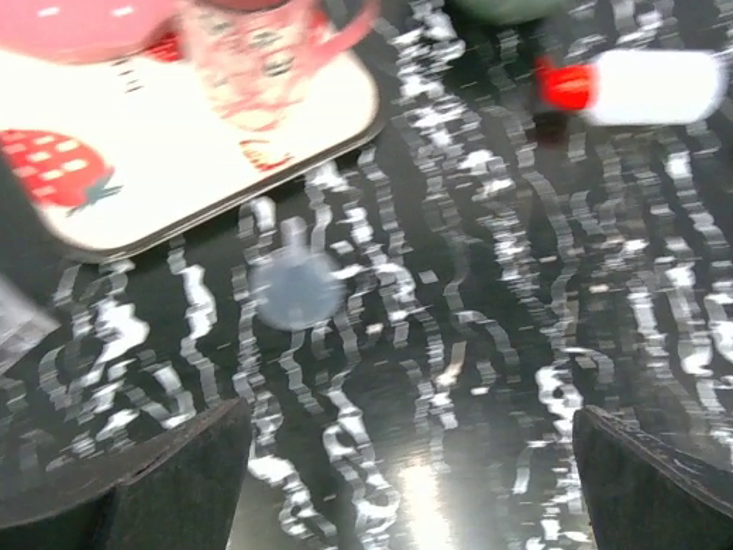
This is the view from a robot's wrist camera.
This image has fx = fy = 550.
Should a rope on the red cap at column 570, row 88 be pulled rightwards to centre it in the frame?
no

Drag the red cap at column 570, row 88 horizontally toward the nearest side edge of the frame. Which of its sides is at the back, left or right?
left

